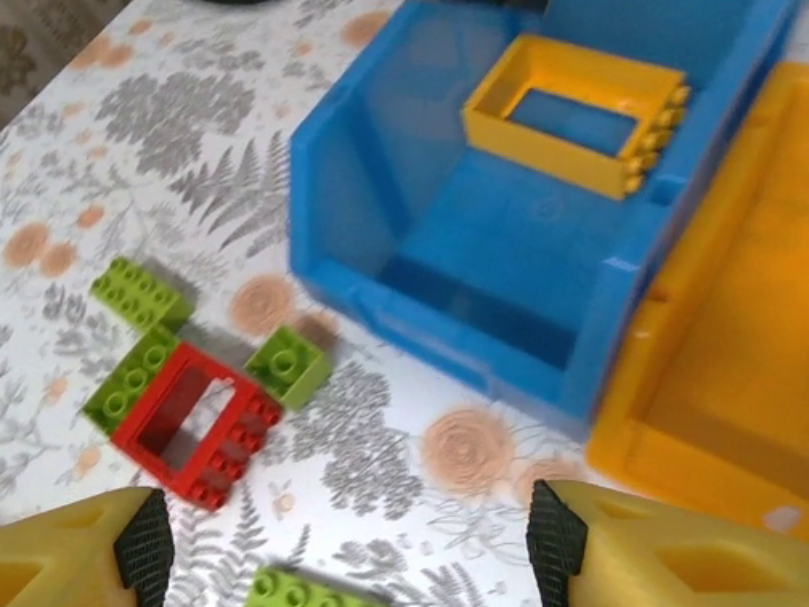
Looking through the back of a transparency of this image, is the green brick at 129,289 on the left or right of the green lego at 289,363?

right

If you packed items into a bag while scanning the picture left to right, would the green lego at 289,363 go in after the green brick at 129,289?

yes

